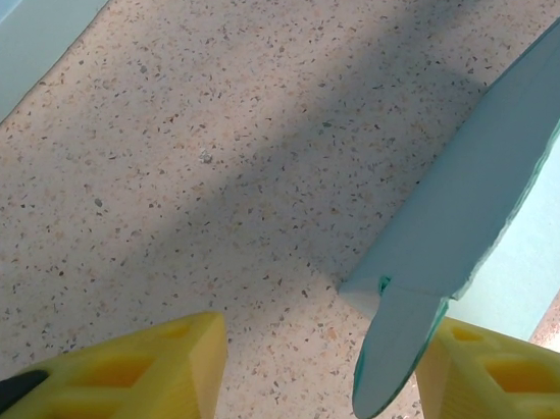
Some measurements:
Query: Estimate the distance from the fingertips to the paper box @ (540, 203).
Result: 76 millimetres, roughly.
